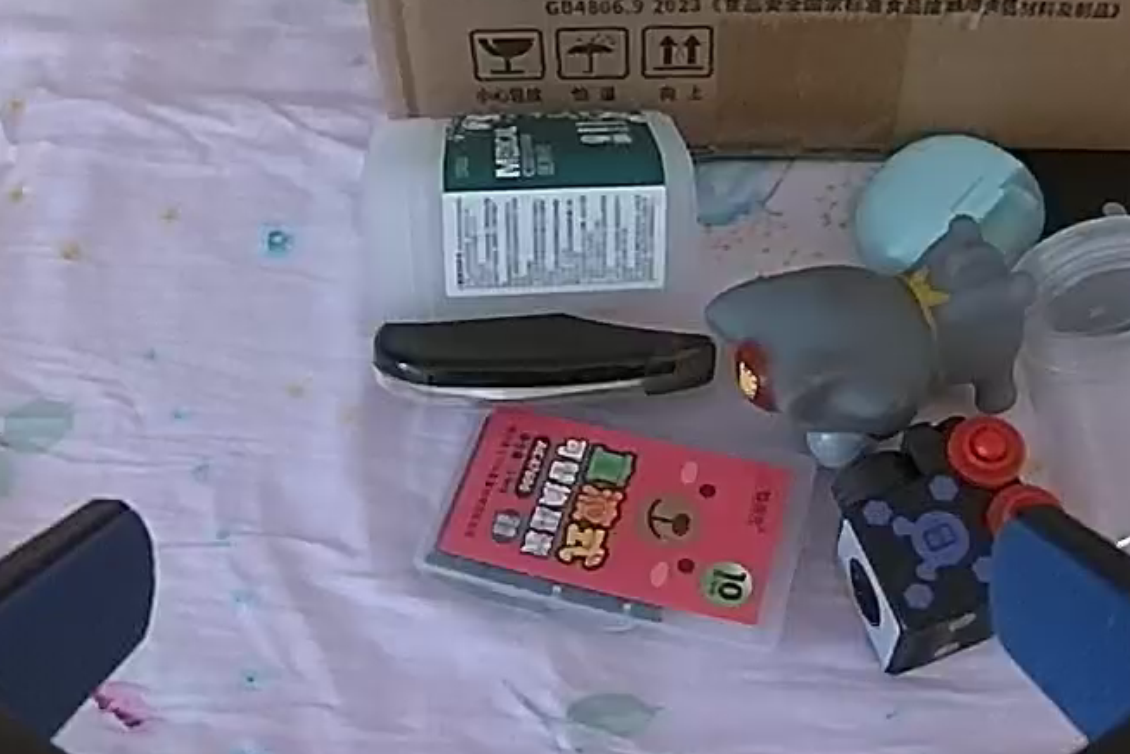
Prompt: If the blue egg at x=949, y=175 were knocked directly away from the red card pack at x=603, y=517, would it slide toward the right or left edge of the picture?
Response: right

Prompt: Would the blue egg at x=949, y=175 have to shift left in the image to move horizontally toward the red card pack?
Response: yes

